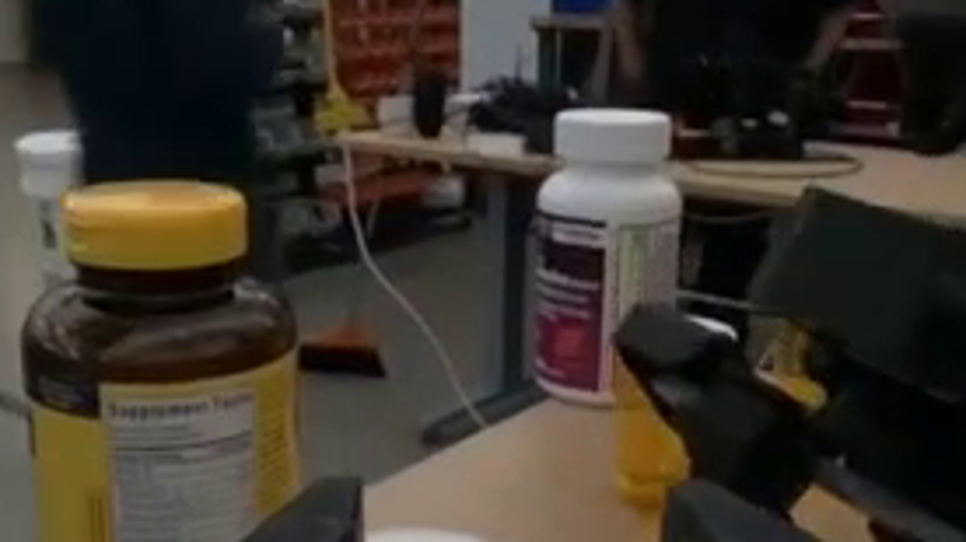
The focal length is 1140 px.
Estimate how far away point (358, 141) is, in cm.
289.0
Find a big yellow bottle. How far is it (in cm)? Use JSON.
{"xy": [162, 337], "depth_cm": 27.8}
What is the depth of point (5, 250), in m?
4.75
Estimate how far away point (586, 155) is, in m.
0.50
